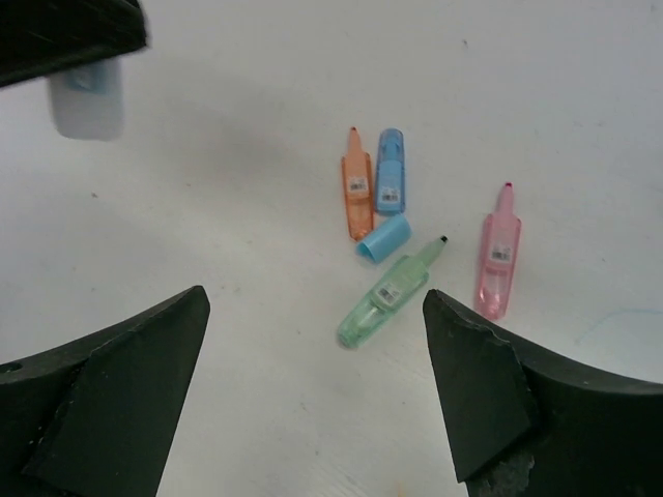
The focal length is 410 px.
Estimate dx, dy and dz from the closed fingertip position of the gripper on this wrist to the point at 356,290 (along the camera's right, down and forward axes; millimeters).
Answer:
(27, 13, 182)

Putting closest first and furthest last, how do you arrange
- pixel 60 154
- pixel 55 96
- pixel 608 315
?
1. pixel 55 96
2. pixel 608 315
3. pixel 60 154

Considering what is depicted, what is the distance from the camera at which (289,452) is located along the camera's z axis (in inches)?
11.61

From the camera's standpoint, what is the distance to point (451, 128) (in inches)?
14.60

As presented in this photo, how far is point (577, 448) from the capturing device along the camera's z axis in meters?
0.060

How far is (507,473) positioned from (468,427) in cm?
2.1

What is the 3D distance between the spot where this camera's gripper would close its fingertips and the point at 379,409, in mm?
180

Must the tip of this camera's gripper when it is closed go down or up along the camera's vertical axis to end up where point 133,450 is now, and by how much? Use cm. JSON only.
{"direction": "down", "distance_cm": 3.1}

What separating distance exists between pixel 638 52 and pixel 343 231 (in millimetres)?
316

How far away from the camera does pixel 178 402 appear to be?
126 mm

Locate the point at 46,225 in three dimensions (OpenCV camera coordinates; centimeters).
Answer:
(-29.4, -3.0, 41.3)

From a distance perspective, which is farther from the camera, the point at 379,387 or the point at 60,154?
the point at 60,154

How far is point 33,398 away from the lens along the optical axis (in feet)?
0.210

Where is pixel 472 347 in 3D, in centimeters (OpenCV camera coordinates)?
(3.5, 2.3, 10.2)

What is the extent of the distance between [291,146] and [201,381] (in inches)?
8.99

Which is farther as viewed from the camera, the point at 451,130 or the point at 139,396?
the point at 451,130

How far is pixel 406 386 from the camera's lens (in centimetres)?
29.8

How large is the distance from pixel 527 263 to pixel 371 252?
122 mm

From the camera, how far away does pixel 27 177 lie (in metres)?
0.443

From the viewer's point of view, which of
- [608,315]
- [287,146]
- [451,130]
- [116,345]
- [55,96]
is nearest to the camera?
[116,345]

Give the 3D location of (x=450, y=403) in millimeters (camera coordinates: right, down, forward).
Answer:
(35, 44, 120)

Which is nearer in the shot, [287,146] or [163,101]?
[287,146]

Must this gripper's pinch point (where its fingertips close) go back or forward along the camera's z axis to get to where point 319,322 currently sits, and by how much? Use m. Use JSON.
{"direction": "forward", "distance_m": 0.177}

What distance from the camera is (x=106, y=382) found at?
84 millimetres

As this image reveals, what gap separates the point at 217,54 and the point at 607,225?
0.429 m

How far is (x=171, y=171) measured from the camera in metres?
0.410

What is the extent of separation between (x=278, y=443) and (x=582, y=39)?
45.1 cm
